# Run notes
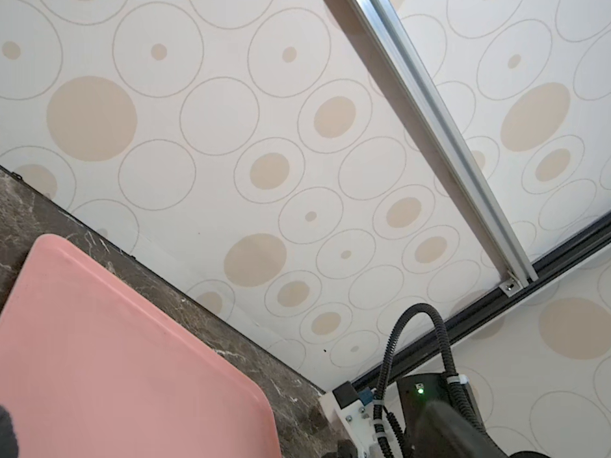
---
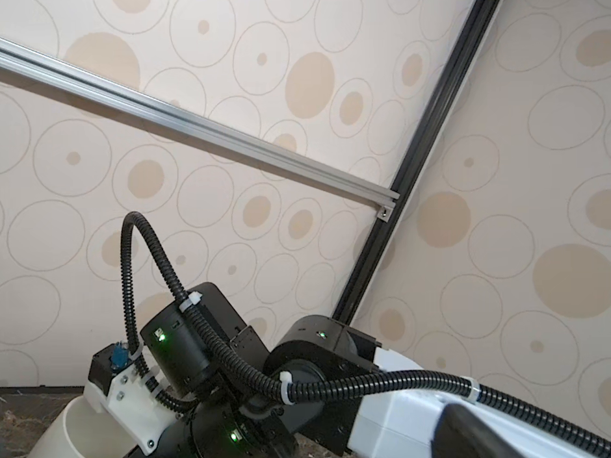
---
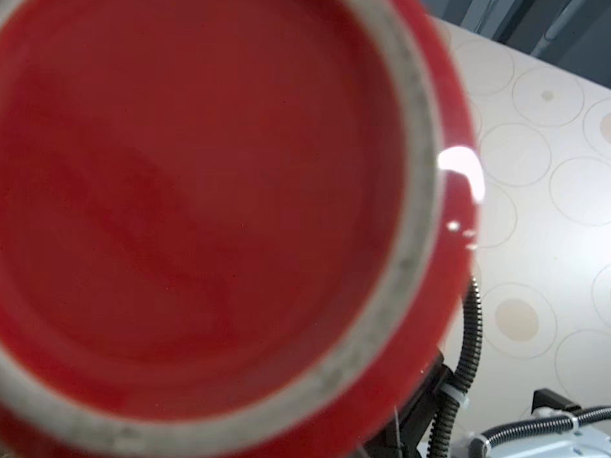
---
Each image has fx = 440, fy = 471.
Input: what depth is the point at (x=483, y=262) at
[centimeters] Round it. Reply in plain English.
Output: Approximately 78 cm.
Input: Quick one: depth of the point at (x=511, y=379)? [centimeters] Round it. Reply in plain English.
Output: 75 cm, roughly.
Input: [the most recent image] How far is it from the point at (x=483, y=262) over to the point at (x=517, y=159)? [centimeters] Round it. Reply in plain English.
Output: It's about 17 cm.
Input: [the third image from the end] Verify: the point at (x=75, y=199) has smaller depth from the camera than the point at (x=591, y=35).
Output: Yes.
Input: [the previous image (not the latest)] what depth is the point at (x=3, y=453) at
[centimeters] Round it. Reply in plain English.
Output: It's roughly 48 cm from the lens.
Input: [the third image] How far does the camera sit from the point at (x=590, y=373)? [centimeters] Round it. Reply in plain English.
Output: 75 cm from the camera.
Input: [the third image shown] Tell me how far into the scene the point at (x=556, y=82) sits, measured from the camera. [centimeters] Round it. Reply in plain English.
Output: Approximately 82 cm.
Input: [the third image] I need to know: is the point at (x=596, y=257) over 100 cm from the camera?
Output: No.
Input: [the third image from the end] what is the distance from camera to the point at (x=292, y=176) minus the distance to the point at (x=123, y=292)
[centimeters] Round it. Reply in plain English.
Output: About 14 cm.
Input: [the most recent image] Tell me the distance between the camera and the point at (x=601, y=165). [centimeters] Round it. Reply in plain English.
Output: Its depth is about 80 cm.
